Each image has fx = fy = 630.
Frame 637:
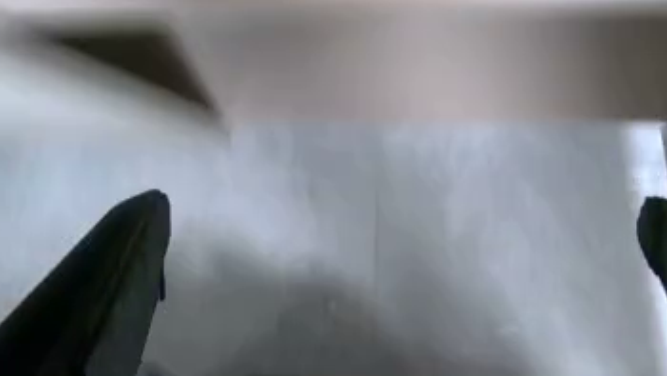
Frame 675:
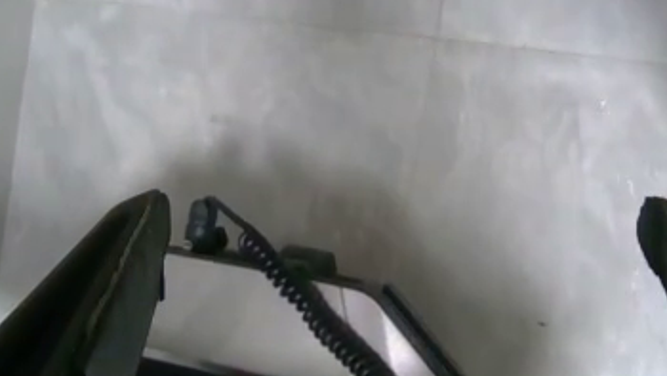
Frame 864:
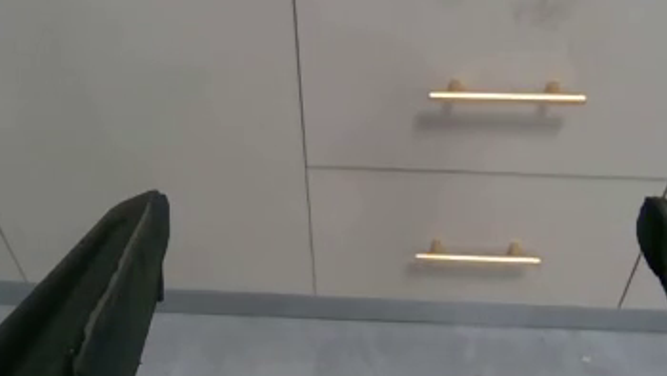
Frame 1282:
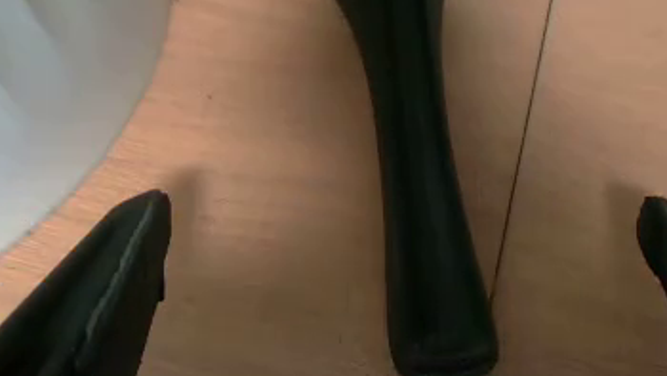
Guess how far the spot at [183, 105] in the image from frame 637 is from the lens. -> 51.5 cm
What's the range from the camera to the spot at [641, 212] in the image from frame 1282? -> 13.6 cm
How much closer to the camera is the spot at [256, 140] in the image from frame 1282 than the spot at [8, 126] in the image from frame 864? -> 56.7 cm
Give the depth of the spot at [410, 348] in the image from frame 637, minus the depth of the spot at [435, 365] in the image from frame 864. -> -15.5 cm
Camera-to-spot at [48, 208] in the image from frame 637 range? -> 72.2 cm
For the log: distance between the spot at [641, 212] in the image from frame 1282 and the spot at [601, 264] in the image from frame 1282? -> 1.4 cm
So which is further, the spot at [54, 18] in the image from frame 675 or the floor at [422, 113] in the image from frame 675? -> the spot at [54, 18] in the image from frame 675
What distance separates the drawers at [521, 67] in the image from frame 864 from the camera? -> 61.5 cm
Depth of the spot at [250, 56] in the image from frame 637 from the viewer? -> 54.9 cm
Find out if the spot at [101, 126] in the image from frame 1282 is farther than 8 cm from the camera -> yes
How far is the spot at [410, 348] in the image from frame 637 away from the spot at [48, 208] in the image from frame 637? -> 43.3 cm
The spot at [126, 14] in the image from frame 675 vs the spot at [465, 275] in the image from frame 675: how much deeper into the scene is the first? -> 13.6 cm
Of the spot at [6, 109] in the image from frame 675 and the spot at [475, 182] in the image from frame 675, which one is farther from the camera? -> the spot at [6, 109] in the image from frame 675
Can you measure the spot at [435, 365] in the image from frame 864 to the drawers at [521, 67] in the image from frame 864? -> 38.9 cm
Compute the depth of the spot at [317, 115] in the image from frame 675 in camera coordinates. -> 75.9 cm
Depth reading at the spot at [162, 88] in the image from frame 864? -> 66.9 cm
